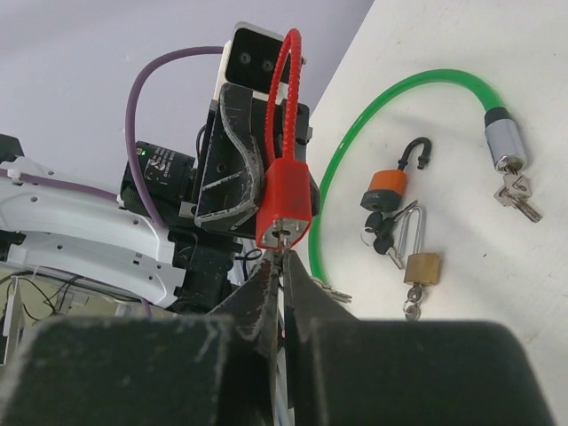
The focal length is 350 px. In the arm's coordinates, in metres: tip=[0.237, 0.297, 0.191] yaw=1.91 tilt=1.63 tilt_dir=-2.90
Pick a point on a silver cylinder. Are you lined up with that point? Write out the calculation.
Silver cylinder: pixel (501, 133)
Where the gripper would land if lowered vertically: (521, 349)
Offset right in the image: about 0.070 m (measured parallel to the ground, though from here the point appears left of the landing spot)
Offset up in the image: about 0.135 m
Image right, in the arm's axes = (cos(yaw), sin(yaw)) = (cos(1.91), sin(1.91)) = (-0.333, 0.943)
Image up, in the arm's axes = (-sin(yaw), cos(yaw)) = (-0.943, -0.333)
Move = offset right * image right + offset up * image up = 0.070 * (-0.333, 0.943) + 0.135 * (-0.943, -0.333) = (-0.151, 0.021) m
New position = tip + move = (0.237, 0.297) + (-0.151, 0.021) = (0.086, 0.318) m
Length of the move = sqrt((-0.151)^2 + 0.021^2) = 0.152 m
Lined up (within 0.02 m)? 0.152 >= 0.02, so no
